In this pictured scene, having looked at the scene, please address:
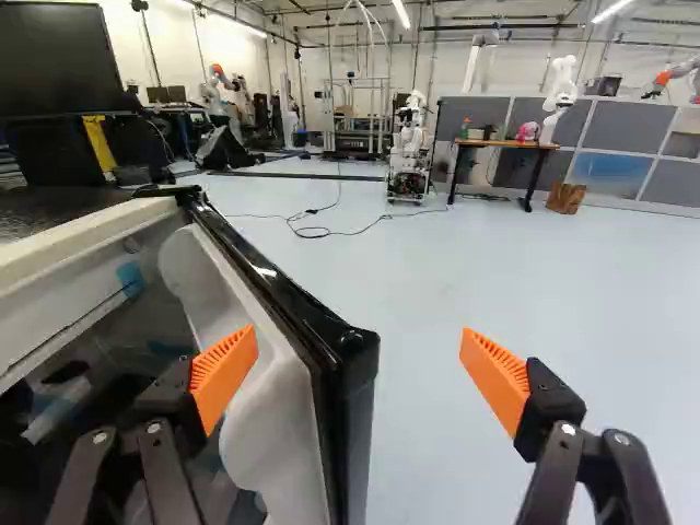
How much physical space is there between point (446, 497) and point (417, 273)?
4.160 ft

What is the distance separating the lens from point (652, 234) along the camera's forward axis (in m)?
2.60

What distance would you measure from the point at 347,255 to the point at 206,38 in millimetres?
7507

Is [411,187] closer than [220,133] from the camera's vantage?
Yes

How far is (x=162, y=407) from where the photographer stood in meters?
0.10

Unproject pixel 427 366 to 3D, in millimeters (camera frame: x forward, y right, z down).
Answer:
(1129, 288, 406)

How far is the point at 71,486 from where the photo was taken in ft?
0.26

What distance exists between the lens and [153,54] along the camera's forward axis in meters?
5.11

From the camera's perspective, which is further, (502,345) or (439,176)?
(439,176)

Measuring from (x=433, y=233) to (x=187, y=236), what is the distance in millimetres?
2285

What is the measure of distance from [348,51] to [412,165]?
20.757 ft

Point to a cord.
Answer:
[313, 234]

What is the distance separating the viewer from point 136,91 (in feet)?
16.19

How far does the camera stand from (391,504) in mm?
704

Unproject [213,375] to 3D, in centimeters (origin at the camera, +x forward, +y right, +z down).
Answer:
(12.9, -7.3, 5.1)

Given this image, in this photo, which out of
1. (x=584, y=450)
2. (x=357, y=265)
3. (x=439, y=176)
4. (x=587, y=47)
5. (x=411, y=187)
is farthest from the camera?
(x=587, y=47)

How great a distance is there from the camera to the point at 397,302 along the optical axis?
152.1cm

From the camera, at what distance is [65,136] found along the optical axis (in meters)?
2.69
